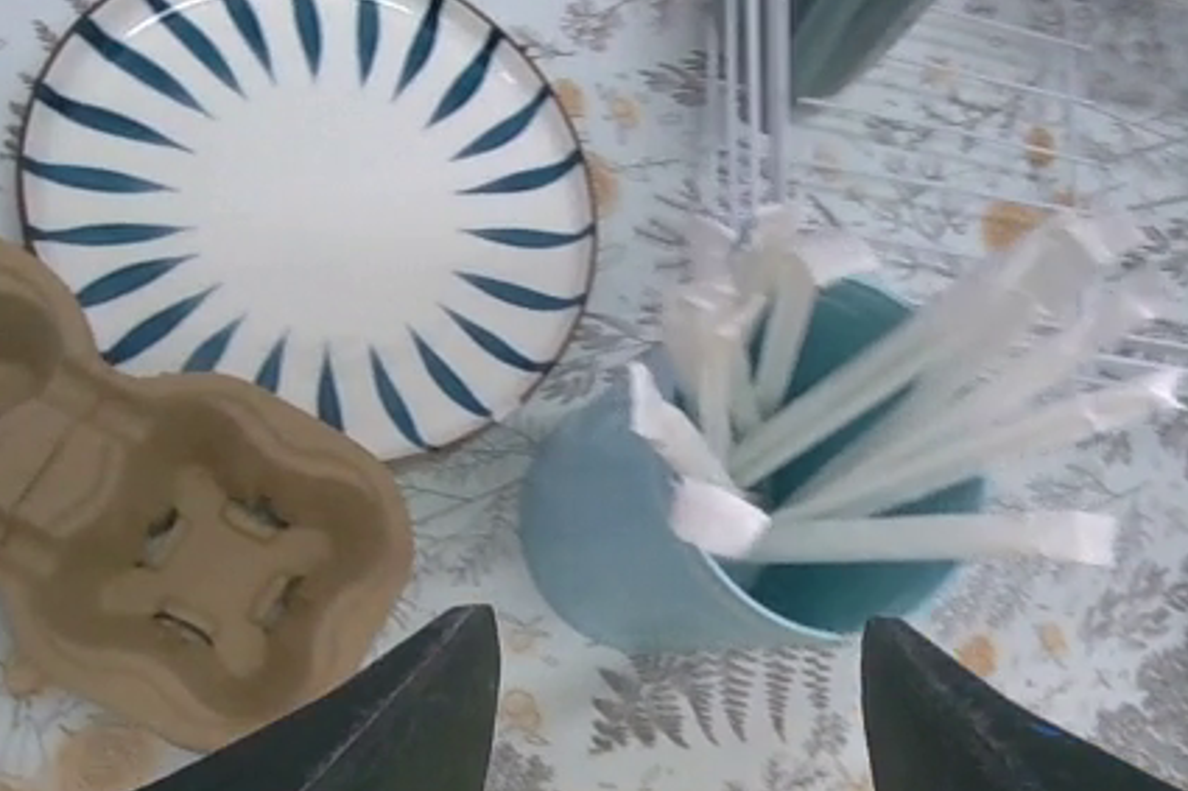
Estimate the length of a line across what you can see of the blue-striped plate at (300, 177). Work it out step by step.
Physical size ≈ 20.4 cm
Opposite edges: (34, 89), (590, 278)
Size in pixels = √((590 − 34)² + (278 − 89)²) = 587 px
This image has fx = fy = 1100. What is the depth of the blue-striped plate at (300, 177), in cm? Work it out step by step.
Distance from the camera = focal length × physical size / size in pixels = 1100 × 20.4 / 587 = 38.2 cm
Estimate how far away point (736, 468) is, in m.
0.37
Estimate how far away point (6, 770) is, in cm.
35.2
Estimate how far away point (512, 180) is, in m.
0.44
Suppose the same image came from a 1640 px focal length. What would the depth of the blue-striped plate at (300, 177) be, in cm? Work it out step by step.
Distance from the camera = focal length × physical size / size in pixels = 1640 × 20.4 / 587 = 57.0 cm
